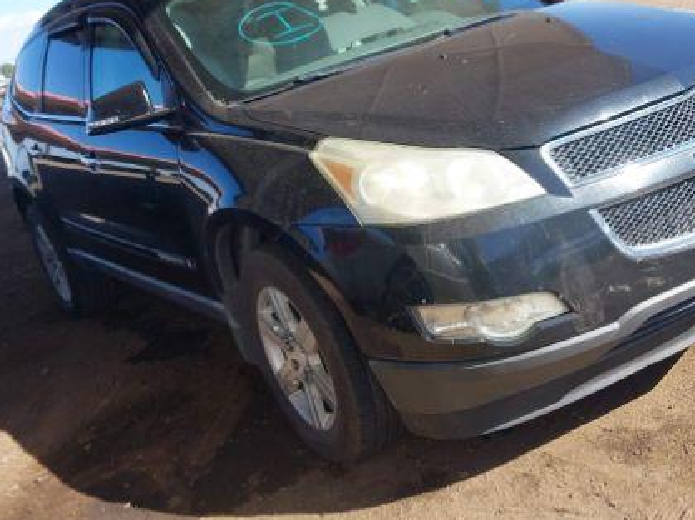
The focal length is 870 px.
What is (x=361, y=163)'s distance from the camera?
8.42 ft

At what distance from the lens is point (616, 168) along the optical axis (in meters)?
2.44

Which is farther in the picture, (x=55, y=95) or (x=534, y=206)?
(x=55, y=95)

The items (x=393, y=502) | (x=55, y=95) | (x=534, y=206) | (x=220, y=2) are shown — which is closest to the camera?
(x=534, y=206)

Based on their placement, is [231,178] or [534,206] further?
[231,178]

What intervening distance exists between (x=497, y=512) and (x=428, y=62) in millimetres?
1586

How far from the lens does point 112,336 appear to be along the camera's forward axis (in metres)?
5.29

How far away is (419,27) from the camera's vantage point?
372 cm

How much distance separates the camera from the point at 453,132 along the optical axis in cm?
255

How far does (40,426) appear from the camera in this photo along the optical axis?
4.26m

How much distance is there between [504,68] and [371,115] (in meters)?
0.52

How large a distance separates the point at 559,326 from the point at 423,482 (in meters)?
0.84

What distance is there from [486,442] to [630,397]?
54 centimetres

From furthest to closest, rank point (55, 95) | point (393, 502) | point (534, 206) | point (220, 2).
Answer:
point (55, 95) → point (220, 2) → point (393, 502) → point (534, 206)

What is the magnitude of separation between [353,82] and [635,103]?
103cm

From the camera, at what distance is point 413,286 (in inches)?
95.5

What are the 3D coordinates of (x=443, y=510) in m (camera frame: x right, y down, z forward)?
(0.30, 0.80, 2.76)

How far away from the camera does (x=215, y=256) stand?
11.0 ft

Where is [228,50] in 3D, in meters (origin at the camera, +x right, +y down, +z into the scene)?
(-0.48, -0.84, 3.51)

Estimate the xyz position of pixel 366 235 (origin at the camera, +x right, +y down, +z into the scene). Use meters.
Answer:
(0.06, -0.07, 2.49)

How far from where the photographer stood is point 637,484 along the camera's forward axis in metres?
2.60

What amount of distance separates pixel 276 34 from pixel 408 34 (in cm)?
55

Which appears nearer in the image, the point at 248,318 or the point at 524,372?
the point at 524,372
